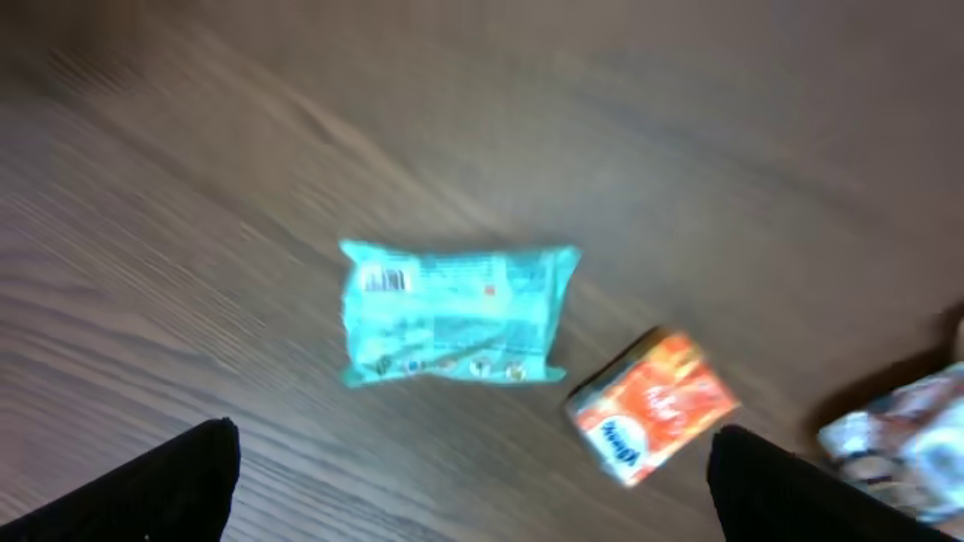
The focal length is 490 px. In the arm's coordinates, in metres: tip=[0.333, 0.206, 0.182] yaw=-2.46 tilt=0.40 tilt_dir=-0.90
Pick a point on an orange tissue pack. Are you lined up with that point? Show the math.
Orange tissue pack: pixel (654, 399)
Going straight down, the gripper lands at: (478, 325)
Gap right in the picture ≈ 0.095 m
Gap up in the picture ≈ -0.040 m
Picture right, in the arm's axes = (cos(yaw), sin(yaw)) = (cos(-2.46), sin(-2.46)) = (-0.777, -0.630)
Picture up, in the arm's axes = (-sin(yaw), cos(yaw)) = (0.630, -0.777)
Move = gap right * picture right + gap up * picture up = 0.095 * (-0.777, -0.630) + (-0.040) * (0.630, -0.777) = (-0.099, -0.029) m
New position = tip + move = (0.333, 0.206) + (-0.099, -0.029) = (0.234, 0.177) m
Length of the move = sqrt((-0.099)^2 + (-0.029)^2) = 0.103 m
Lined up (within 0.02 m)? 0.103 >= 0.02, so no
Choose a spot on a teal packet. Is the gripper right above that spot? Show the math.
Teal packet: pixel (449, 316)
Going straight down, the gripper lands at: (478, 325)
Gap right in the picture ≈ -0.016 m
Gap up in the picture ≈ 0.004 m
Picture right, in the arm's axes = (cos(yaw), sin(yaw)) = (cos(-2.46), sin(-2.46)) = (-0.777, -0.630)
Picture up, in the arm's axes = (-sin(yaw), cos(yaw)) = (0.630, -0.777)
Move = gap right * picture right + gap up * picture up = -0.016 * (-0.777, -0.630) + 0.004 * (0.630, -0.777) = (0.015, 0.007) m
New position = tip + move = (0.333, 0.206) + (0.015, 0.007) = (0.348, 0.213) m
Length of the move = sqrt(0.015^2 + 0.007^2) = 0.017 m
Lined up (within 0.02 m)? 0.017 < 0.02, so yes
